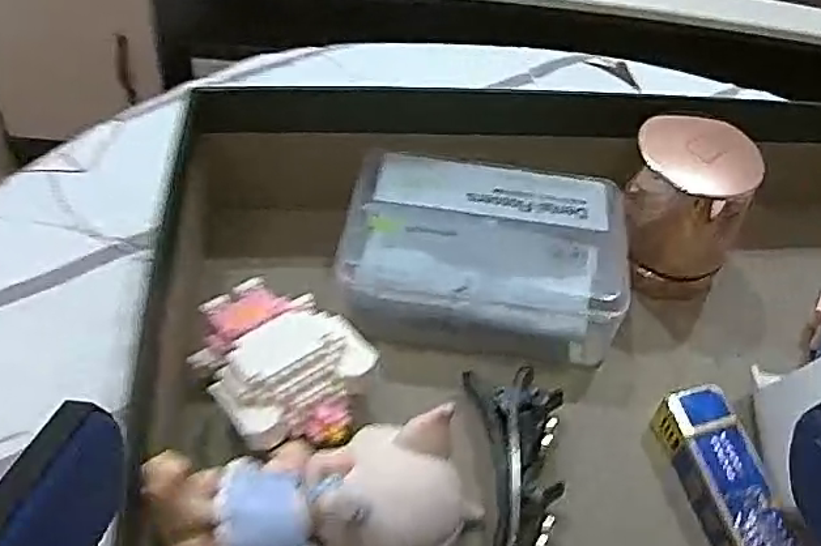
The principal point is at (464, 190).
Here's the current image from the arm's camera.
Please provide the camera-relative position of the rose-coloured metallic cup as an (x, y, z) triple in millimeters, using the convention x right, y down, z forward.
(81, 1, 253)
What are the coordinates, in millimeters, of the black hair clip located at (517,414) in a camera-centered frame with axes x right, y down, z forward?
(19, 69, 226)
